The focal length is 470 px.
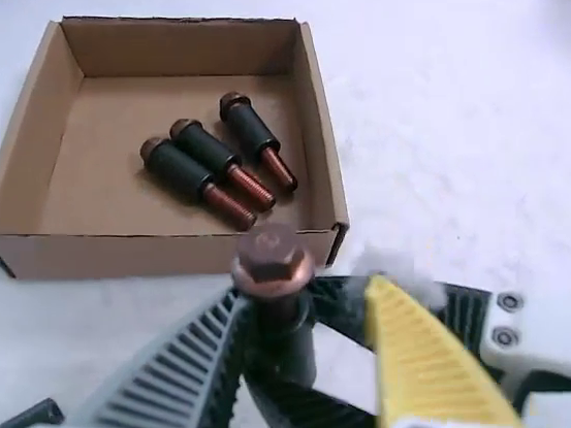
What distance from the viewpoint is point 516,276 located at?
9.37 inches

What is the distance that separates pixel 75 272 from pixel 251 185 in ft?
0.311

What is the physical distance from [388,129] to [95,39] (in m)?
0.187

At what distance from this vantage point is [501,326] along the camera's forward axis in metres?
0.111

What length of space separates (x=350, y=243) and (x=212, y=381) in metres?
0.159

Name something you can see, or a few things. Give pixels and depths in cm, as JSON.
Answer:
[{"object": "upright copper hex-head bolt", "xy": [273, 261], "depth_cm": 10.7}, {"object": "black sleeve", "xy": [297, 350], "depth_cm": 12.5}]

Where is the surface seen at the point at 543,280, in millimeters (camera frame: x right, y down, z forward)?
(130, 33, 238)

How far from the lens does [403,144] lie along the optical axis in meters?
0.286

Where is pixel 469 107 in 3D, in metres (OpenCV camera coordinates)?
(0.122, -0.071, 0.310)

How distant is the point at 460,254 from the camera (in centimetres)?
24.3

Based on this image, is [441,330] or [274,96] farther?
[274,96]

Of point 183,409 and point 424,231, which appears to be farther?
point 424,231

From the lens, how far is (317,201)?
0.782ft

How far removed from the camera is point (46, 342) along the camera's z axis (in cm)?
20.5

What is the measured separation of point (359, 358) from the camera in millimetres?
209

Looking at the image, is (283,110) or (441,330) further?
(283,110)

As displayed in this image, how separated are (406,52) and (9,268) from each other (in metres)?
0.288

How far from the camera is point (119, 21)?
272mm
